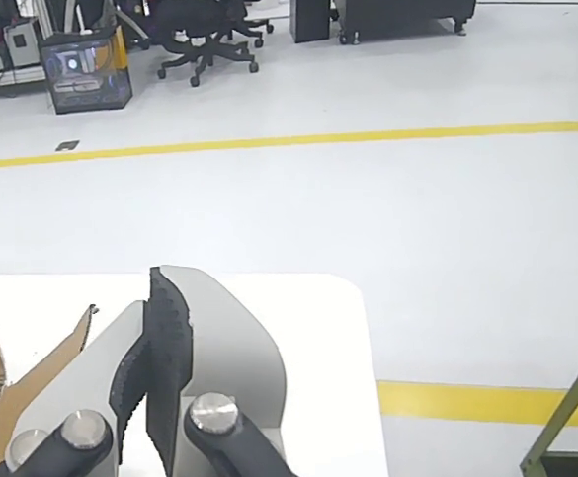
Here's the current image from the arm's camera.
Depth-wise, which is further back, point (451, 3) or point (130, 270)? point (451, 3)
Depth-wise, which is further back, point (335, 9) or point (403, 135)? point (335, 9)
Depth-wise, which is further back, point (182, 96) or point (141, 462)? point (182, 96)
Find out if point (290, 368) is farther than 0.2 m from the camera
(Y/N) Y
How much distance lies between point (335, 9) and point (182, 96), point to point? around 1.4 m
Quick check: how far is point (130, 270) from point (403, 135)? around 1.4 m
